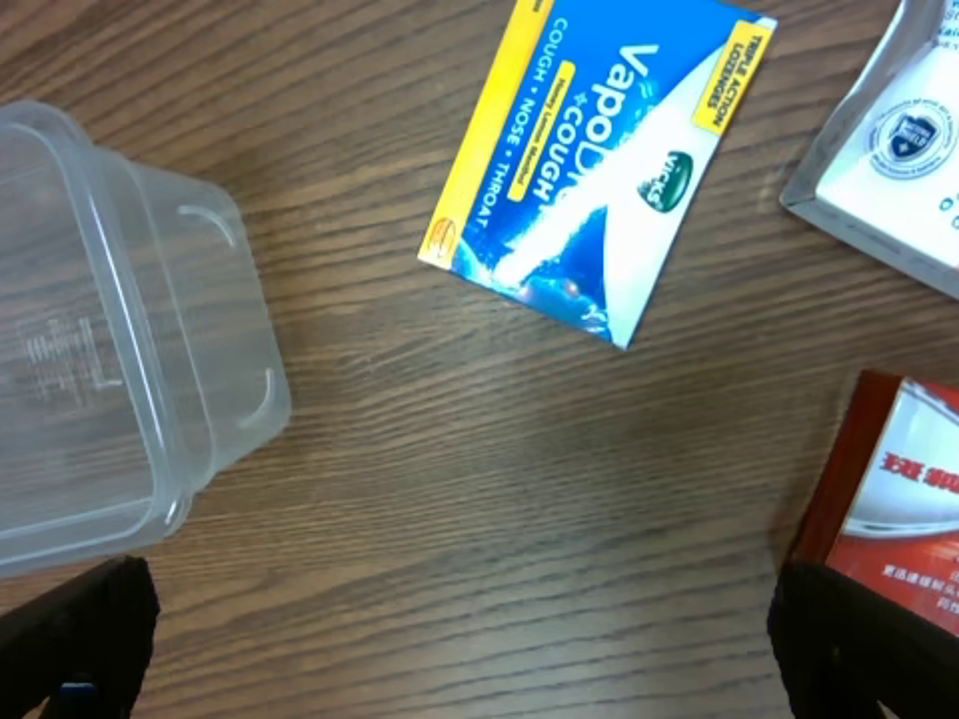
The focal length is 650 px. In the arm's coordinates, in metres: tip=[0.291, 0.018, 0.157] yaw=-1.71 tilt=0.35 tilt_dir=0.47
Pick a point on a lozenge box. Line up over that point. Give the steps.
Lozenge box: at (622, 72)
Spot straight below the gripper: (541, 386)
Error right in the picture ≈ 0.026 m
Error up in the picture ≈ 0.109 m
Picture right, in the arm's axes = (cos(yaw), sin(yaw)) = (cos(-1.71), sin(-1.71)) = (-0.139, -0.990)
Picture up, in the arm's axes = (-sin(yaw), cos(yaw)) = (0.990, -0.139)
Move = error right * picture right + error up * picture up = 0.026 * (-0.139, -0.990) + 0.109 * (0.990, -0.139) = (0.104, -0.041) m
Target = tip + move = (0.291, 0.018) + (0.104, -0.041) = (0.395, -0.023) m
Length of the move = sqrt(0.104^2 + (-0.041)^2) = 0.112 m
Lined up already (within 0.02 m)? 0.112 >= 0.02, so no
